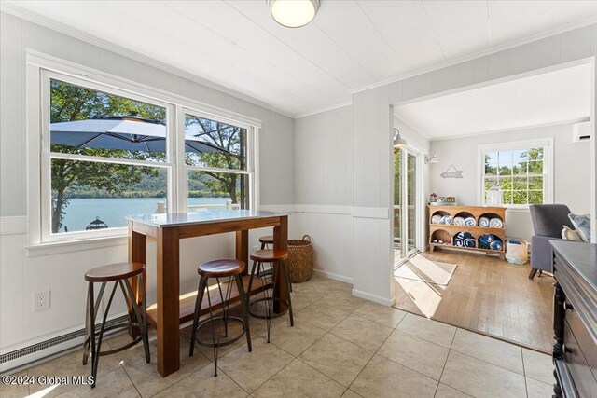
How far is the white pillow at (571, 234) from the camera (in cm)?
287.9
